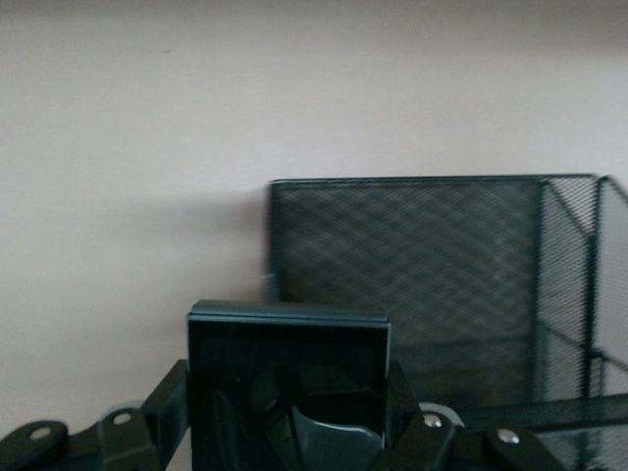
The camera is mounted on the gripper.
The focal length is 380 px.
Compared with the surface at (591,256), is the black phone located at (288,340) farther from the camera? (Y/N) N
Give the range difference of the surface at (497,307) relative to the surface at (358,442). In centimetres, please. Depth difference is 21.3 centimetres.
whether the surface at (253,444) is farther from the viewer than the surface at (220,232)
(Y/N) N
What distance is the surface at (414,338) from the camera at, in centimetres? The camera is 34.7 centimetres from the surface at (414,338).
